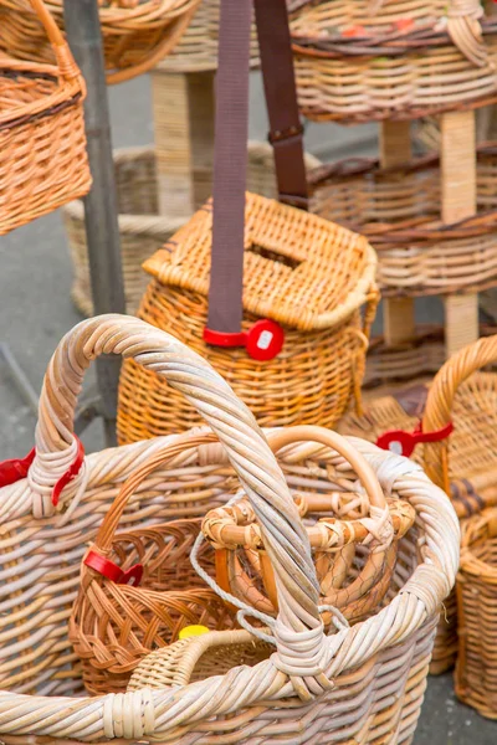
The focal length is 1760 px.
Checking point (21, 368) against the red plastic clip at (252, 339), the farther from the camera turns out to be point (21, 368).
The camera sees the tan wicker basket at (275, 289) at a depth of 191 centimetres.
The straight-line distance between the red plastic clip at (252, 339) and the tan wicker basket at (275, 289) is 7 centimetres.
